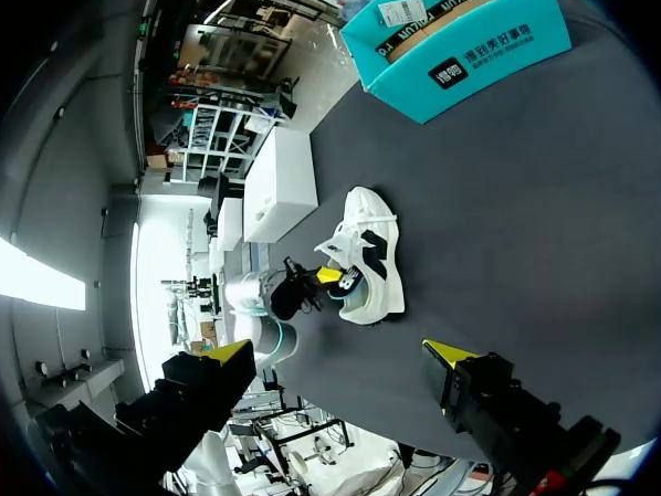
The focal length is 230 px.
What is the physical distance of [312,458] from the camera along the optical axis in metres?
1.914

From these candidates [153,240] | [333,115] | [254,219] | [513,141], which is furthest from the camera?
[153,240]

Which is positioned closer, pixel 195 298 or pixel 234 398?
pixel 234 398

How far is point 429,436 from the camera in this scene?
0.330 meters

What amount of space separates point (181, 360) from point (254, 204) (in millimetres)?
924

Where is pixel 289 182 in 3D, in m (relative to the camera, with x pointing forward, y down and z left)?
(0.669, -0.195, 0.124)

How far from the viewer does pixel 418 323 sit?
1.316ft

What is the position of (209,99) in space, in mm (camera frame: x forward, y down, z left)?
(2538, -2175, 1771)

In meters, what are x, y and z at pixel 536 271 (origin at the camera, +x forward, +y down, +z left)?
(0.229, 0.028, -0.289)

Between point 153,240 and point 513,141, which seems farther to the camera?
point 153,240

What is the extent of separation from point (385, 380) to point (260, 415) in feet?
7.072

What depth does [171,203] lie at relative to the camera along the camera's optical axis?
13.411 ft

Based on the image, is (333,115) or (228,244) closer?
(333,115)

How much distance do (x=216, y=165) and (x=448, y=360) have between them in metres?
5.355

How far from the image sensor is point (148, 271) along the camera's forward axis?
11.697 ft

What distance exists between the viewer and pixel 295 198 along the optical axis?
0.669 m

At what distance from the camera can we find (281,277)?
1.559 feet

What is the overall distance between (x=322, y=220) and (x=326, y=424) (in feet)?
6.029

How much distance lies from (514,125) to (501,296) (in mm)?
276

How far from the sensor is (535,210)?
232 millimetres

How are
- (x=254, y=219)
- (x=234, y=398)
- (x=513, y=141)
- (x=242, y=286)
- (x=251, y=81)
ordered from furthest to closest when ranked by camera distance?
(x=251, y=81), (x=254, y=219), (x=242, y=286), (x=513, y=141), (x=234, y=398)

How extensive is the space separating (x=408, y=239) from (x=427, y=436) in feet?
1.403

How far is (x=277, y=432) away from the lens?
3300 mm
